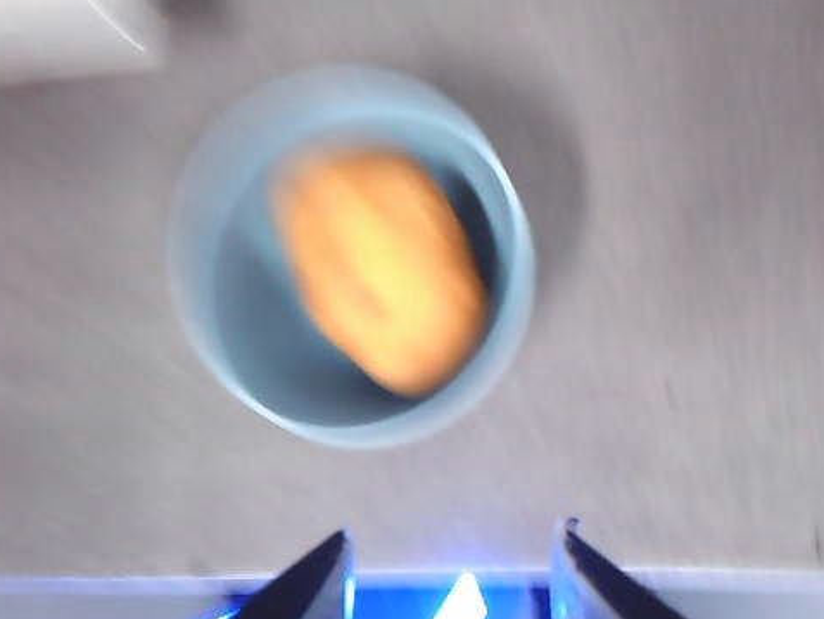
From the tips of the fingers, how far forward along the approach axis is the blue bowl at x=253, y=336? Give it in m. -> About 0.161 m.
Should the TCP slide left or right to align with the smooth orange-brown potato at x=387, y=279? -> I'd say left.
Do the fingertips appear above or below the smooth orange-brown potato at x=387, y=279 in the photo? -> The fingertips appear below the smooth orange-brown potato at x=387, y=279 in the photo.
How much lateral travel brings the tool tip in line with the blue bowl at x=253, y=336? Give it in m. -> 0.076 m left to line up with the blue bowl at x=253, y=336.
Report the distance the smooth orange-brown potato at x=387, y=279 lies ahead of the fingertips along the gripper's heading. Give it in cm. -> 14.0 cm along the approach axis.
